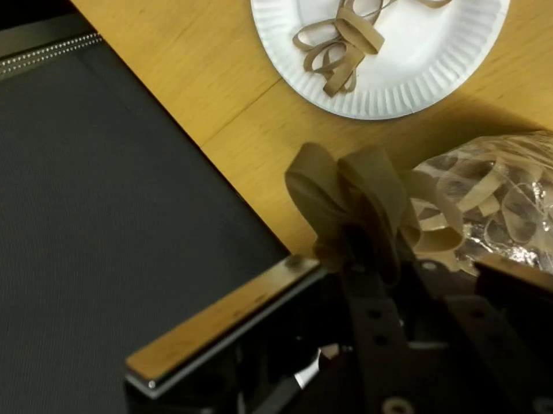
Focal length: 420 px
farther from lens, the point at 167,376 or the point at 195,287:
point at 195,287
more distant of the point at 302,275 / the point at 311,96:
point at 311,96
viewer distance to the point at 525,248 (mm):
257
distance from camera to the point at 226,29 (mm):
455
